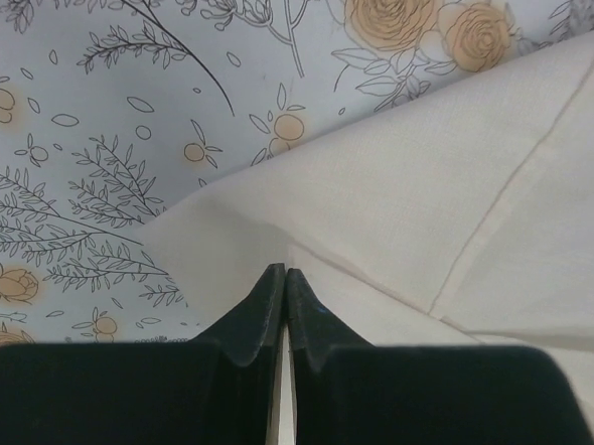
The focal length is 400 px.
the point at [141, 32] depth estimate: 154mm
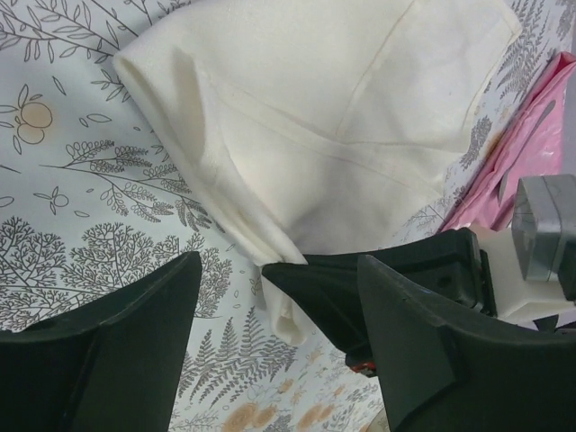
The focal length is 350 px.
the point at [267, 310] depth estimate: 284mm
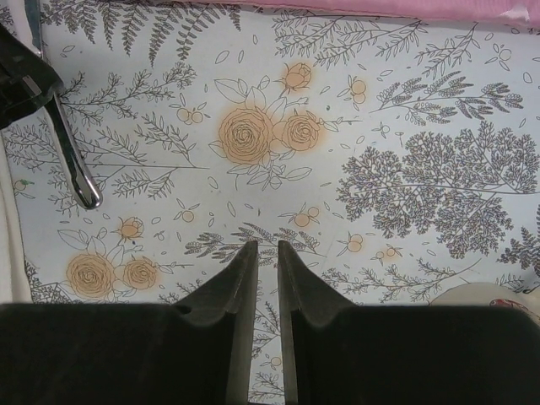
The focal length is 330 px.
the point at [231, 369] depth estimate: 63mm
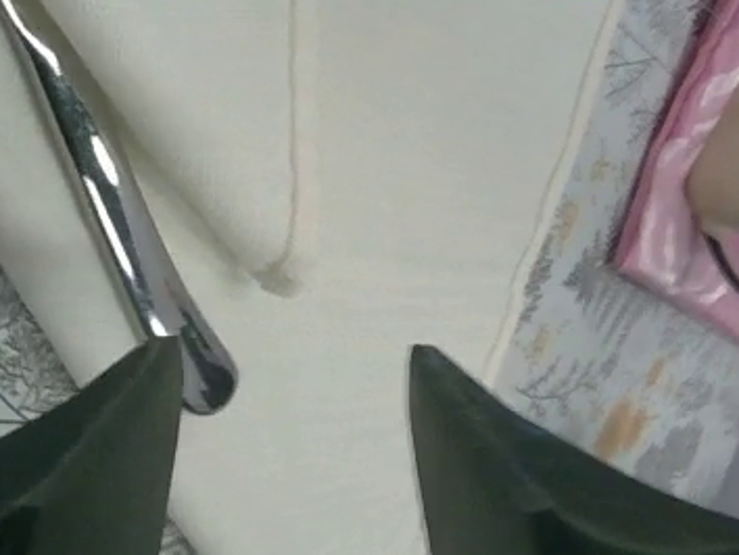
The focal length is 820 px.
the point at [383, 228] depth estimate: 256mm
